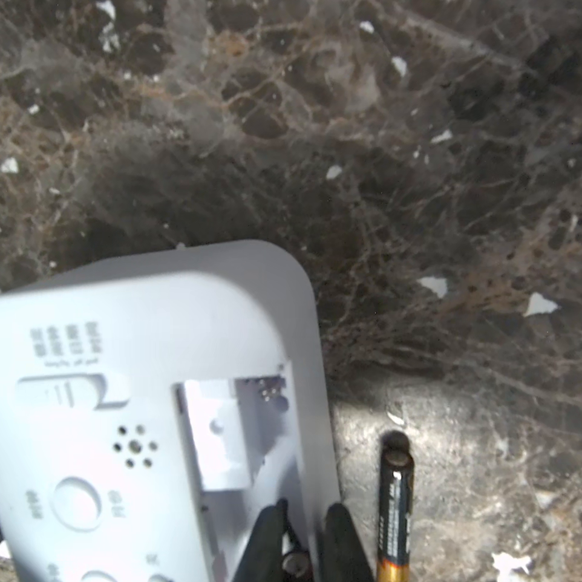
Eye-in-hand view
Which side of the fingers is the white alarm on, and how far over in metres?
left: 0.033 m
In the tool frame, where vertically is the white alarm compared with the gripper's line of pointing in metres?
up: 0.035 m
Relative to the gripper, how far over to the left or right is the battery seen at <396, 480> in metres?
right: 0.027 m
Tell me the along-axis distance from the gripper's tips to the battery seen at <396, 480>. Give it in metres.
approx. 0.020 m
